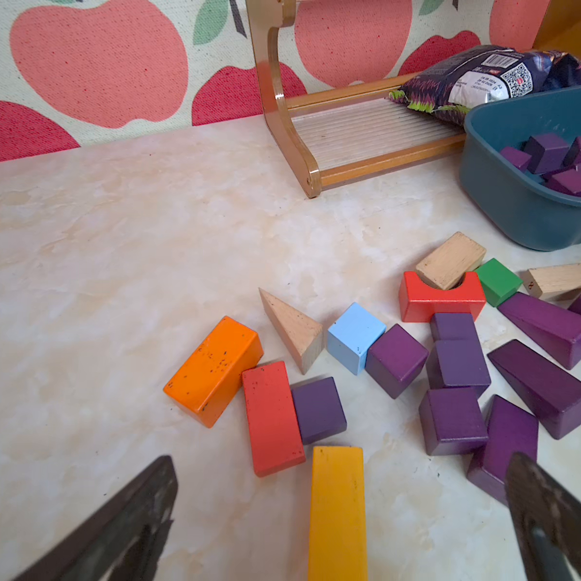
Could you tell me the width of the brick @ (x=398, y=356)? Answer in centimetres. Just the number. 3.8
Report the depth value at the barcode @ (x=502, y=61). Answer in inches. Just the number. 14.9
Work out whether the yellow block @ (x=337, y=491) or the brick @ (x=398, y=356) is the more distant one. brick
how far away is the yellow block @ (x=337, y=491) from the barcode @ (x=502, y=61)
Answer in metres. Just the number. 0.445
